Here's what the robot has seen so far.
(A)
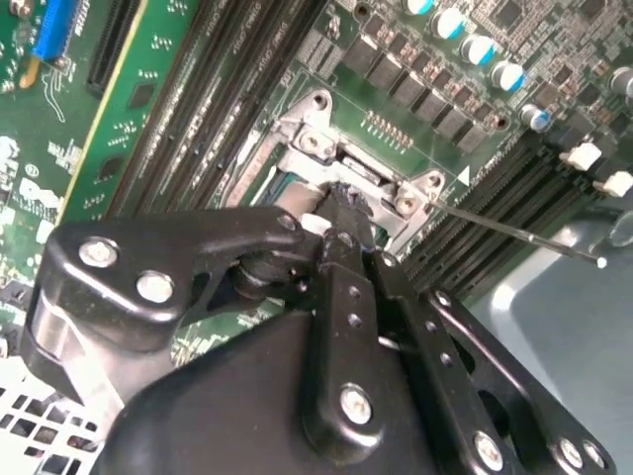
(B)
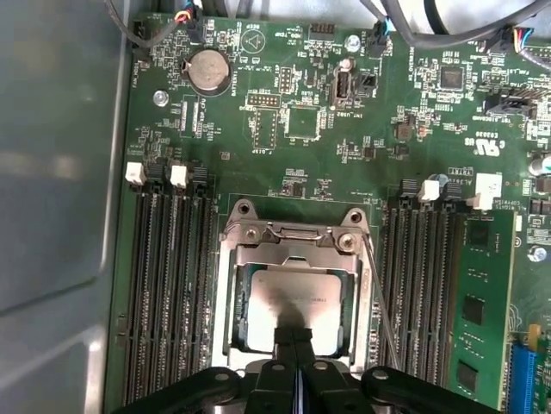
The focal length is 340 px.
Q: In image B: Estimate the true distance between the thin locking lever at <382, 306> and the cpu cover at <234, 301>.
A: 7.3 centimeters
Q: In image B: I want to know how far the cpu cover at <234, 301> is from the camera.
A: 16.7 centimeters
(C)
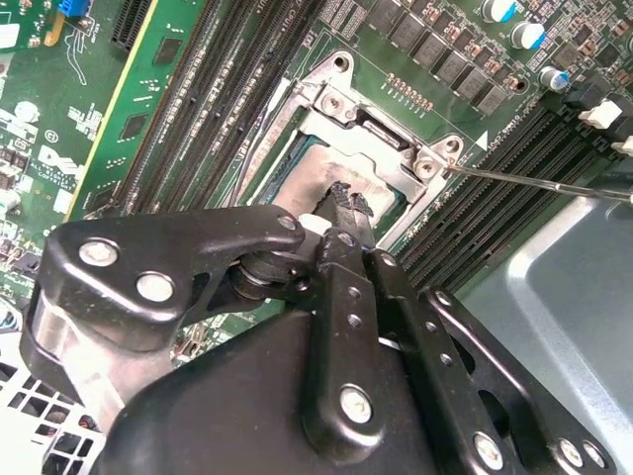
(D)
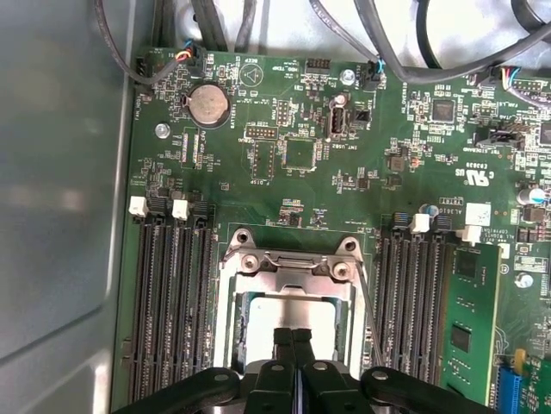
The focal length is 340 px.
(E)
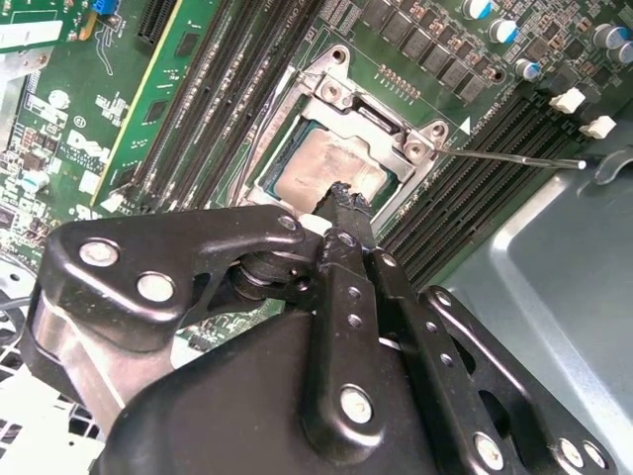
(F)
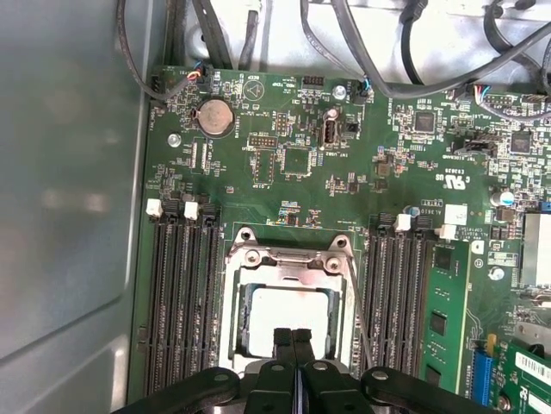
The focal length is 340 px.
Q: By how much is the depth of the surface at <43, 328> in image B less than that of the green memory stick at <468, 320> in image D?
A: 3.3 centimeters
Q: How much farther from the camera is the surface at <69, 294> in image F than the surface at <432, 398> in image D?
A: 4.4 centimeters
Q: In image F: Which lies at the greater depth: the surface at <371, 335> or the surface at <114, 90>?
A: the surface at <371, 335>
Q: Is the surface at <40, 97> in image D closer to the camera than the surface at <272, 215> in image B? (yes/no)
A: yes
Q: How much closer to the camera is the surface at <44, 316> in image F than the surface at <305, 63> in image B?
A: 4.8 centimeters
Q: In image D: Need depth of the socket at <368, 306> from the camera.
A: 17.3 centimeters
